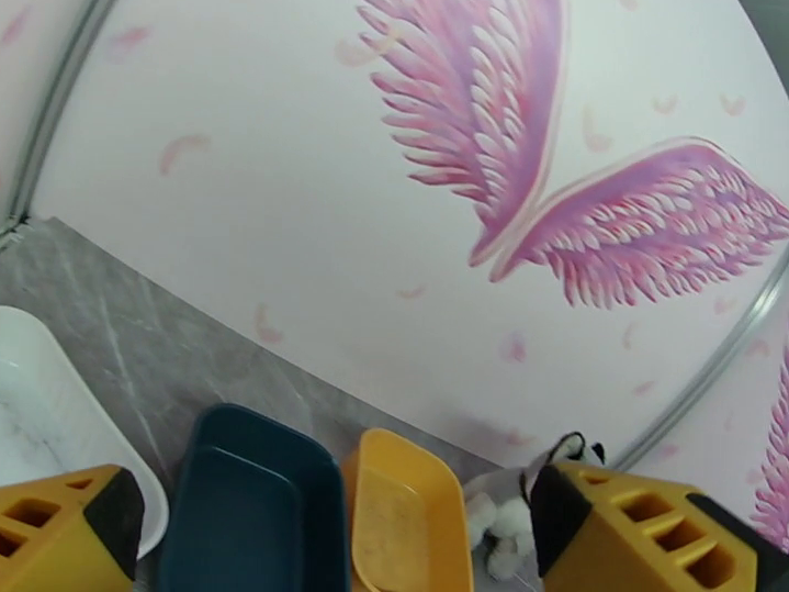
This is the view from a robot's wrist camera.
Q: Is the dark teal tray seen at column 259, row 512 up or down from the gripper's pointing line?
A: To aim directly at the dark teal tray seen at column 259, row 512, the end effector must shift, in its own frame, down.
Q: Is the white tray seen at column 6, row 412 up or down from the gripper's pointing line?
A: To aim directly at the white tray seen at column 6, row 412, the end effector must shift, in its own frame, down.
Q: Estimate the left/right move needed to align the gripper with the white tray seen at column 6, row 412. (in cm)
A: For the white tray seen at column 6, row 412: 30 cm left.
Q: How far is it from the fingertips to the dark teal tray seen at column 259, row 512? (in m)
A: Close to 0.38 m.
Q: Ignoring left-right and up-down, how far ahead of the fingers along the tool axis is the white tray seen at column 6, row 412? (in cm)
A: 16 cm ahead.
